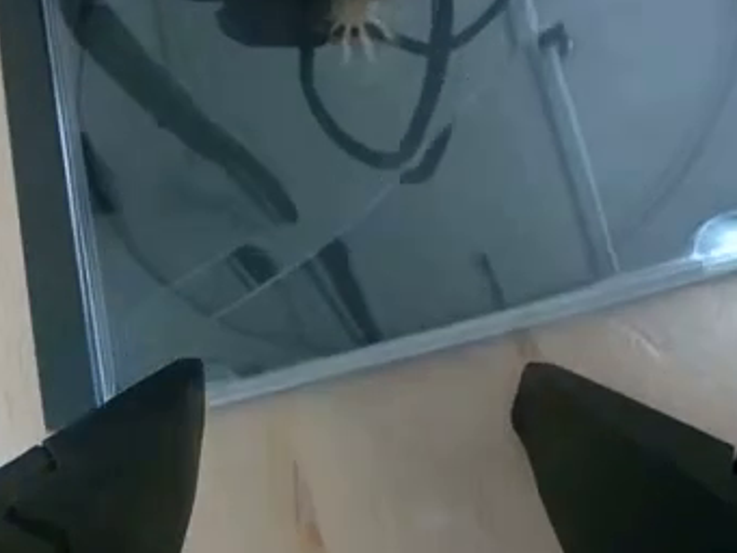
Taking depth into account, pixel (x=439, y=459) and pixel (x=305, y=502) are one inch apart.
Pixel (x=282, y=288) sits five inches from the camera.
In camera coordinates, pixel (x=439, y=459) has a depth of four inches.
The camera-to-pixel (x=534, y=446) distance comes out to four inches.
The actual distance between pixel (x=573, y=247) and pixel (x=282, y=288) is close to two inches.
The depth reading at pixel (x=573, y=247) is four inches.
